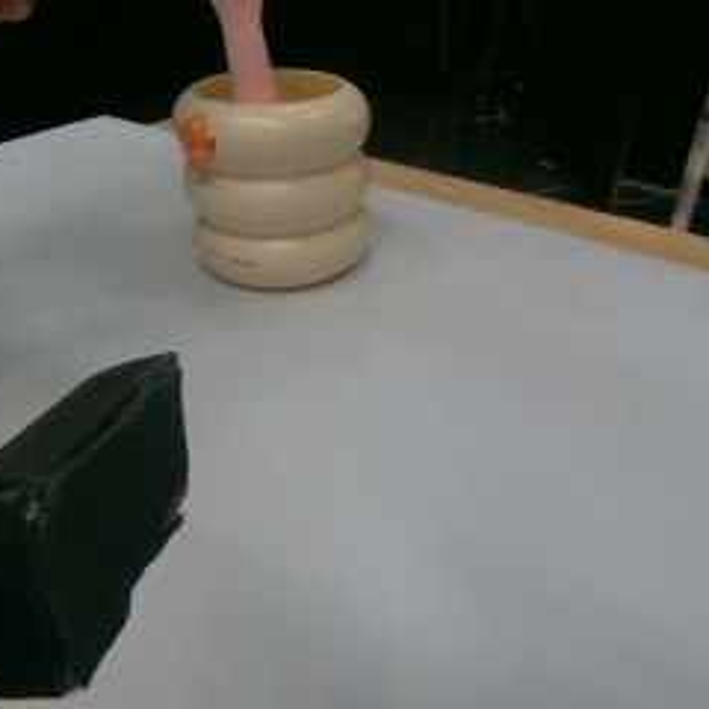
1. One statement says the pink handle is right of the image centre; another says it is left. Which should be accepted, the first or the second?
the second
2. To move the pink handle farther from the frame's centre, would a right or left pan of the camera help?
right
